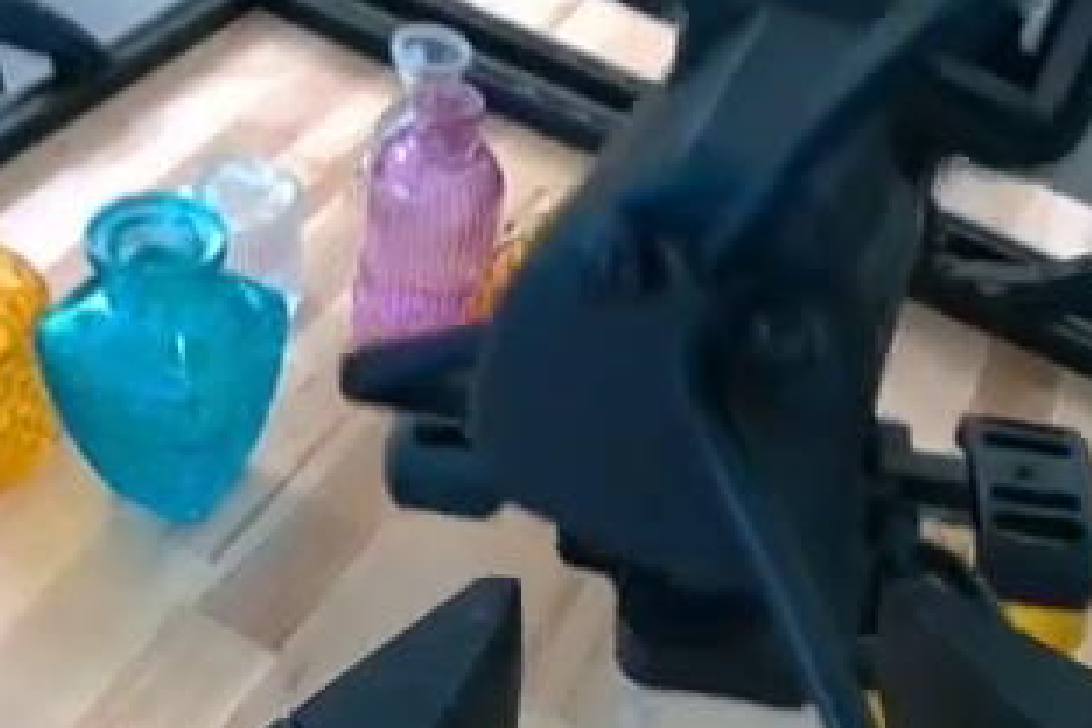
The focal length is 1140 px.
the teal vase at pixel (x=166, y=334)/the tall pink ribbed vase at pixel (x=439, y=176) farther from lens: The tall pink ribbed vase.
grip width for the teal vase at pixel (x=166, y=334): 8.0 centimetres.
